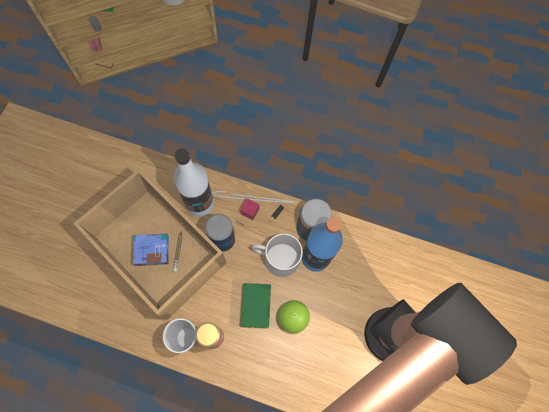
Now determine: the mug at pixel (281, 254) or the bottle at pixel (322, 244), which is farther from the camera? Reply in plain English. Answer: It's the mug.
Report the depth value at the sponge at pixel (256, 305). Reply in plain English. Answer: The sponge at pixel (256, 305) sits about 109.7 centimetres away.
What's the z-distance of the cup at pixel (179, 336) from the camera? Reply in plain English. Answer: Approximately 108.8 centimetres.
What depth would a depth sensor at the camera report for the spot at (346, 323)? Reply in plain English. Answer: That's 111.5 centimetres.
Identify whichever of the spot at (31, 4) and the spot at (238, 194) lies farther from the camera. Reply in plain English. Answer: The spot at (31, 4) is more distant.
the depth at the spot at (189, 199)? Reply in plain English. Answer: Close to 106.6 centimetres.
Depth to the spot at (524, 410), please. Reply in plain English. Answer: Maybe 106.3 centimetres.
